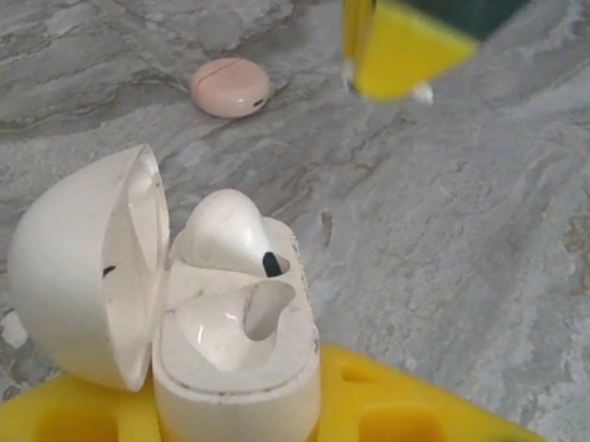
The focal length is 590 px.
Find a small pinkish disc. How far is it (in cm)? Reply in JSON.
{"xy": [229, 87], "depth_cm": 35.7}
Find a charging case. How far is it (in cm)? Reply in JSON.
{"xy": [109, 302], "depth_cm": 6.5}
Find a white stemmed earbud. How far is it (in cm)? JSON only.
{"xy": [221, 236], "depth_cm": 8.4}
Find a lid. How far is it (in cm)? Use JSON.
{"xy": [90, 244], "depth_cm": 6.5}
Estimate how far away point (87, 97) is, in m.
0.387
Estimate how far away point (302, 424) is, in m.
0.064
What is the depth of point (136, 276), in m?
0.075
